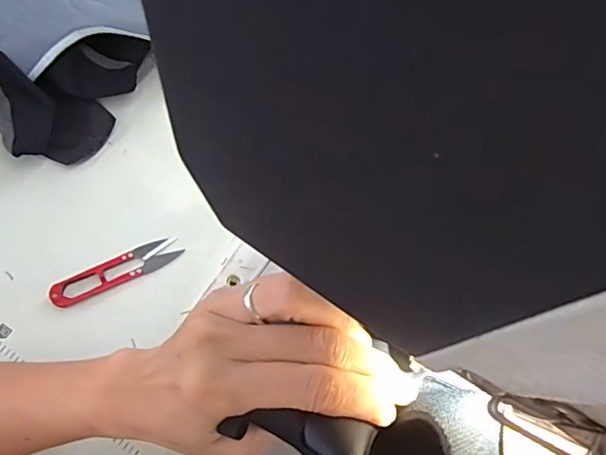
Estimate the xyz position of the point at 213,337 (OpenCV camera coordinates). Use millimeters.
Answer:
(-38, 46, 216)

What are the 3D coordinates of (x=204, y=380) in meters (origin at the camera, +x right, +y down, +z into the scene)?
(-0.040, 0.061, 0.204)

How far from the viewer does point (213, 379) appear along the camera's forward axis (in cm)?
20.4

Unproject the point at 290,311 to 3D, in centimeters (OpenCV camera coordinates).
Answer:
(-0.6, 3.5, 21.7)

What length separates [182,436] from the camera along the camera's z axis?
0.228 m

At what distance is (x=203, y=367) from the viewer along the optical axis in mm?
206

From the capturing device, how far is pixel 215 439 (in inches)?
8.95

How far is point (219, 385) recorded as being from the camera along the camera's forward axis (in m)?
0.203

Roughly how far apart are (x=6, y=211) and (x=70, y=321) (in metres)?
0.121

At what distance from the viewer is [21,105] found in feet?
1.512

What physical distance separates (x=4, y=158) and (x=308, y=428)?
1.307 ft

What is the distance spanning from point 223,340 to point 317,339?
1.52 inches

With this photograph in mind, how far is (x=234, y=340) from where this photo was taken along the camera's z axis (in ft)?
0.712

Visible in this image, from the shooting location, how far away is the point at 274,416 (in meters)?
0.206

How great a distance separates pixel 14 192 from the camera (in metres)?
0.456

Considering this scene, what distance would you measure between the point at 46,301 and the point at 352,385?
0.313 meters

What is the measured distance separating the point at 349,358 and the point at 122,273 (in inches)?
11.20
